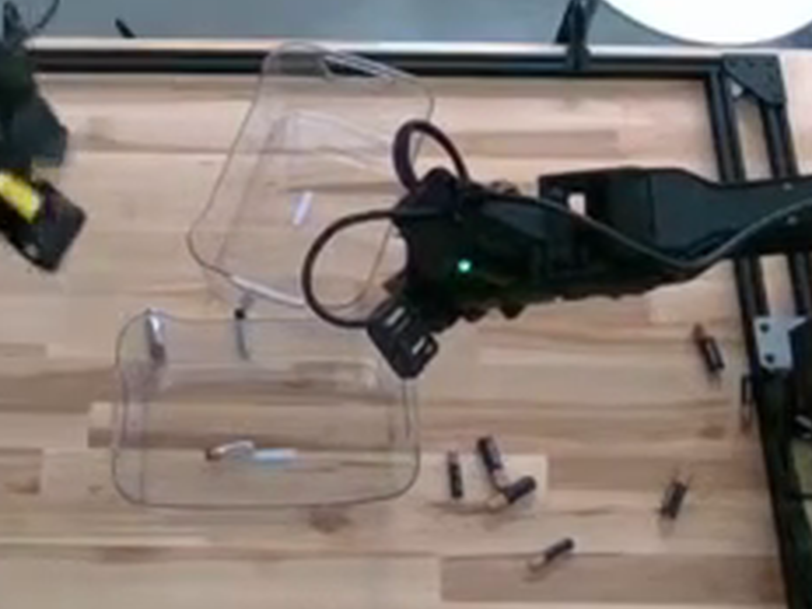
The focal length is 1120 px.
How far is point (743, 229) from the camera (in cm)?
67.6
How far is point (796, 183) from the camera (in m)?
0.678
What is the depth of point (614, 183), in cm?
70.4
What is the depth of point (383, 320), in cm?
79.2
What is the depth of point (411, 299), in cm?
80.3
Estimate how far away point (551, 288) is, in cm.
74.4
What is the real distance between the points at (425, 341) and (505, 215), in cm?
14.8
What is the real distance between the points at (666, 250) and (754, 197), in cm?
6.4
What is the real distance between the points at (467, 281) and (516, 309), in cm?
4.0
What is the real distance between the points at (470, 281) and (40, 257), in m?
0.318
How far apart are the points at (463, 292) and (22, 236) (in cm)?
33.3
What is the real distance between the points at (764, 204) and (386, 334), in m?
0.262
